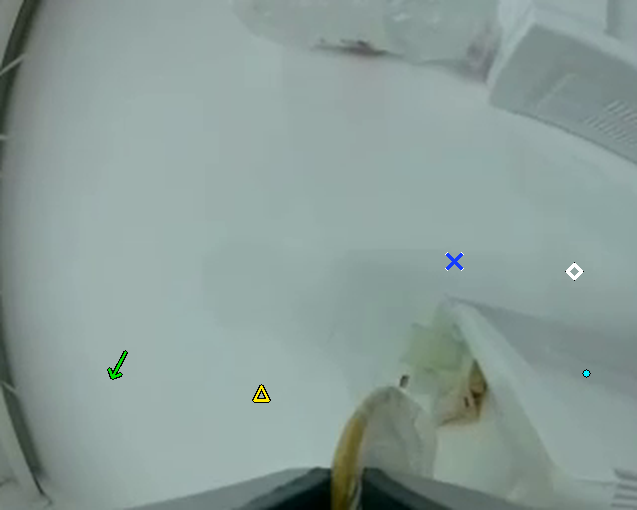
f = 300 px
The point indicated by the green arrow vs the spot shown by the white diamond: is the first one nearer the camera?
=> No.
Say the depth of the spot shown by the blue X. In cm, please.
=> 56.4 centimeters.
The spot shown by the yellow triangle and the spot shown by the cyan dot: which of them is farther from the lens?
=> The spot shown by the yellow triangle.
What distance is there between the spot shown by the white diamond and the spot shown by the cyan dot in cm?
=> 22.5 centimeters.
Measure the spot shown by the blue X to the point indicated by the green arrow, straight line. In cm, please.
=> 109.0 centimeters.
